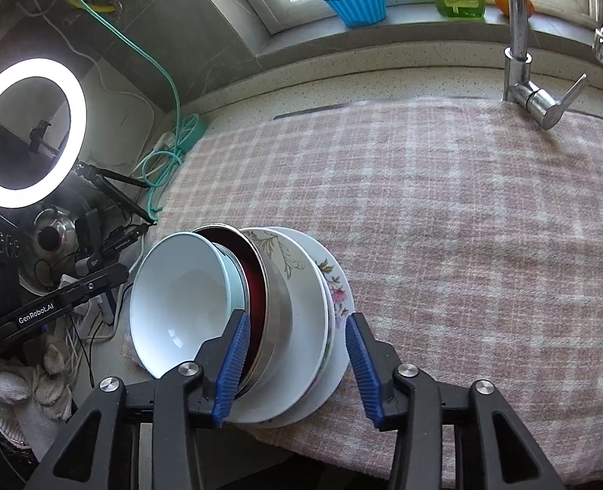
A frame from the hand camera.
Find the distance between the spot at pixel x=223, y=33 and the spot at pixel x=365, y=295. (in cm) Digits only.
52

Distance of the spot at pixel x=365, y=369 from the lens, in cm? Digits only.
8

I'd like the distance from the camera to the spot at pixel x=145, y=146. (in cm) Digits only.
61

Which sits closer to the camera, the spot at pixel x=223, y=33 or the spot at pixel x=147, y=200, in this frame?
spot at pixel x=223, y=33

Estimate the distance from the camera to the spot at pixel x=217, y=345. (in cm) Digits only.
9

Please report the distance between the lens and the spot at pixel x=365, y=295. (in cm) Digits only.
24

